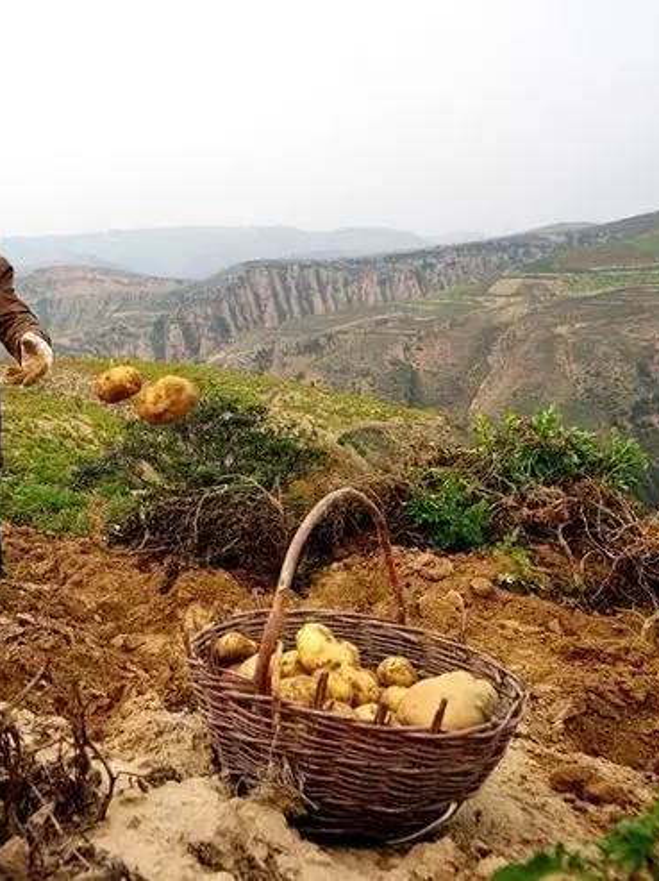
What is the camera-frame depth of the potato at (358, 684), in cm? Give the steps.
Edge pixels: (349, 666), (367, 703)
Actual size parallel to the image plane ≈ 12.7 cm
Apparent size = √((367 - 349)² + (703 - 666)²) = 41 px
Focal length ≈ 850 px
Distance from the camera = focal length × actual size / apparent size = 850 × 12.7 / 41 = 263.3 cm
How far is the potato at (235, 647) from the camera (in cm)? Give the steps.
Edge pixels: (212, 649), (258, 649)
Actual size parallel to the image plane ≈ 15.1 cm
Apparent size = 258 - 212 = 46 px
Distance from the camera = focal length × actual size / apparent size = 850 × 15.1 / 46 = 279.0 cm
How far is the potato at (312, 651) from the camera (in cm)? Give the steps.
Edge pixels: (310, 623), (310, 673)
Actual size parallel to the image plane ≈ 16.1 cm
Apparent size = 673 - 623 = 50 px
Distance from the camera = focal length × actual size / apparent size = 850 × 16.1 / 50 = 273.7 cm
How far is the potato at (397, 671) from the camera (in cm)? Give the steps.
Edge pixels: (375, 671), (417, 671)
Actual size parallel to the image plane ≈ 13.5 cm
Apparent size = 417 - 375 = 42 px
Distance from the camera = focal length × actual size / apparent size = 850 × 13.5 / 42 = 273.2 cm
